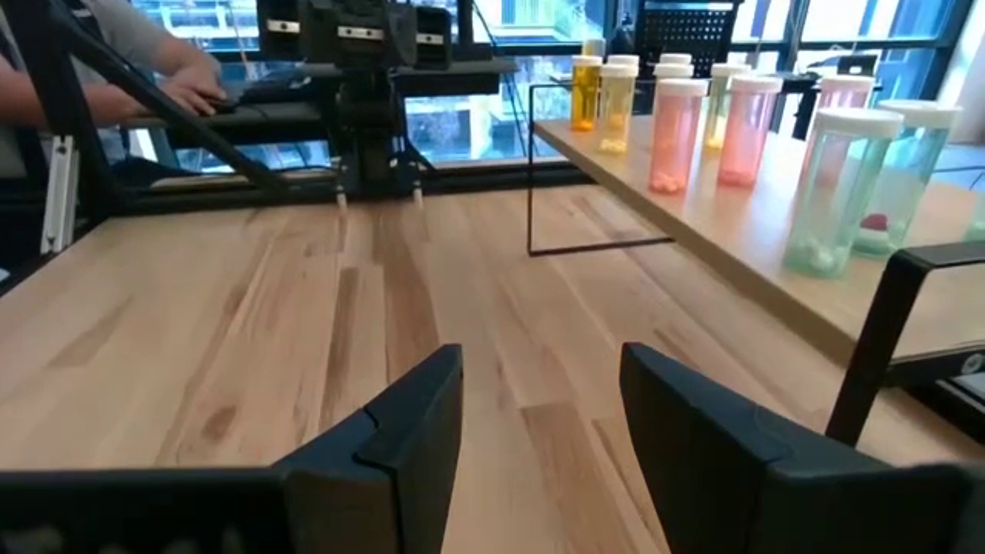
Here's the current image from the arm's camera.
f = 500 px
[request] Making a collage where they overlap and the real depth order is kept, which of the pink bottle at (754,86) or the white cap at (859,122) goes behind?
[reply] the pink bottle
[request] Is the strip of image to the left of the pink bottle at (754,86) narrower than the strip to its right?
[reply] no
